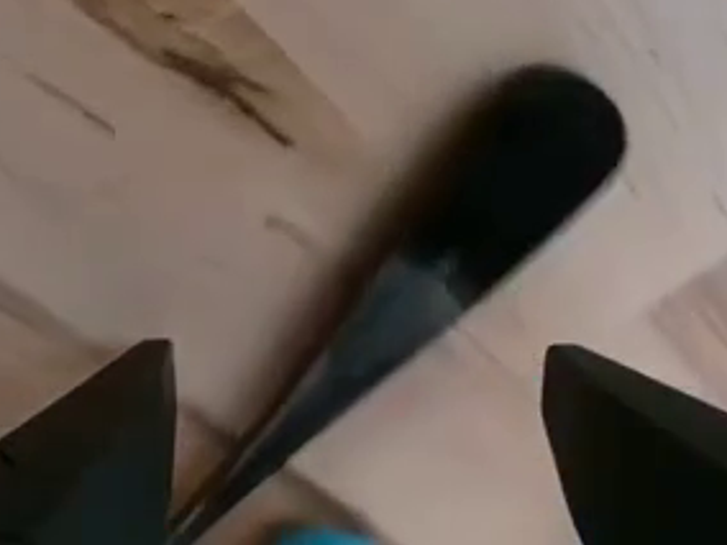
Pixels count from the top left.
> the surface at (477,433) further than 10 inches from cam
no
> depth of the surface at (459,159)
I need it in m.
0.102
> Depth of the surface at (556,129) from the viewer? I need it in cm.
10.0
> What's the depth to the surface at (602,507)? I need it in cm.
9.3
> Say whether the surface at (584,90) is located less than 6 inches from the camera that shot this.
yes
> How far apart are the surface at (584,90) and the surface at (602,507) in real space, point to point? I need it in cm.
4.7
